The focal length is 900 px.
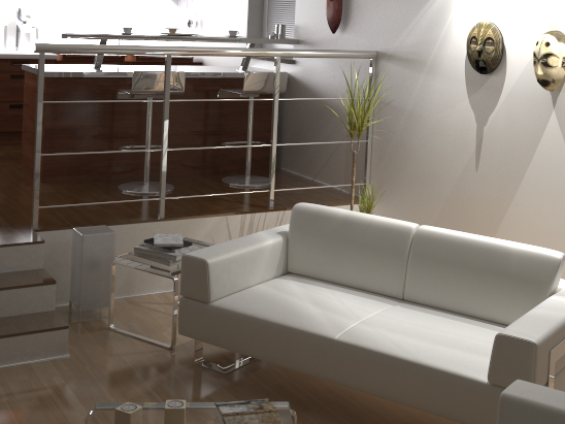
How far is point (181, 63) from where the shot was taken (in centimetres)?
865

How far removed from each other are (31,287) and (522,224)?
264 centimetres

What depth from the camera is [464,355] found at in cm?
381

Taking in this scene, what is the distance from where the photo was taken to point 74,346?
16.0 feet

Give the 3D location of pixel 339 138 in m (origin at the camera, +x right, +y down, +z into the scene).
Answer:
(0.42, -0.53, 6.66)

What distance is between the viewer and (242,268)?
4558mm

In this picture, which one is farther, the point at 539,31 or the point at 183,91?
the point at 183,91

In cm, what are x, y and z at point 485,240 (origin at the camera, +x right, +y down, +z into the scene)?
(94, 13, 426)

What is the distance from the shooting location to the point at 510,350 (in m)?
3.51

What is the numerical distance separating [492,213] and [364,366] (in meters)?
1.74

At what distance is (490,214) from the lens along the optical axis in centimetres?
530

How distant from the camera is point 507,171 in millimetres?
5134

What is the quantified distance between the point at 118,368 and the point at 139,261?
58 cm

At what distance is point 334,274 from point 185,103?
272cm

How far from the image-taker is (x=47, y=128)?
647cm

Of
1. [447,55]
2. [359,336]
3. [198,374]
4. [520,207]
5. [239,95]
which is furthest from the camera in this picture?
[239,95]

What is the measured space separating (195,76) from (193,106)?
0.76 ft

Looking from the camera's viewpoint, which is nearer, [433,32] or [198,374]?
[198,374]

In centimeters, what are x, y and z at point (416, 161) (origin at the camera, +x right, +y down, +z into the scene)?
(87, -32, 588)

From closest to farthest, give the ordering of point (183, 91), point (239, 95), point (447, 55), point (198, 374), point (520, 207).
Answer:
1. point (198, 374)
2. point (520, 207)
3. point (447, 55)
4. point (183, 91)
5. point (239, 95)

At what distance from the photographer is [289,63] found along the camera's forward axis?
7162mm

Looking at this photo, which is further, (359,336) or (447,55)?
(447,55)

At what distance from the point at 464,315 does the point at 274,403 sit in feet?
3.57
